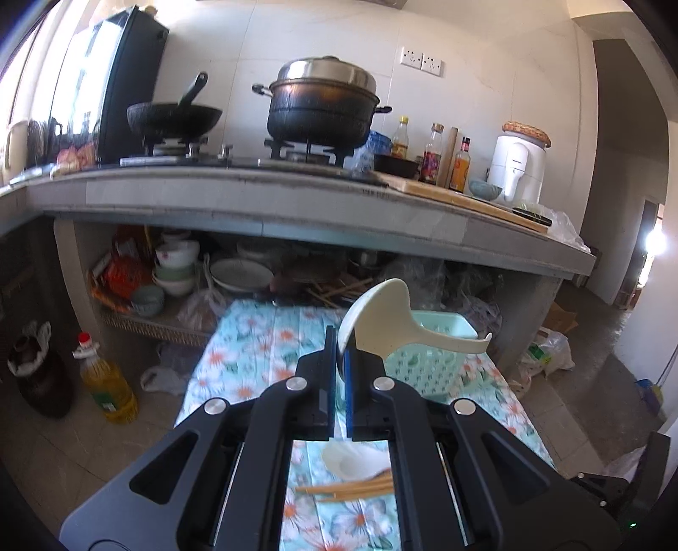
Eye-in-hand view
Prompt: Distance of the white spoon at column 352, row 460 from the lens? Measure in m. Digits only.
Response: 0.264

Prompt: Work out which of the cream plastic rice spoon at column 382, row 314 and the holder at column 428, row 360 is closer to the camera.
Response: cream plastic rice spoon

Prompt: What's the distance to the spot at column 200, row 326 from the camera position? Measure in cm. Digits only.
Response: 59.9

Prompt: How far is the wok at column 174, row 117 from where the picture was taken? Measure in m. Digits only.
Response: 0.449

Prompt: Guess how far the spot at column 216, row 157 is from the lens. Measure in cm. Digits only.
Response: 46.1

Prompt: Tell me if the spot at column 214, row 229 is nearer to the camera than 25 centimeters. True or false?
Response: false

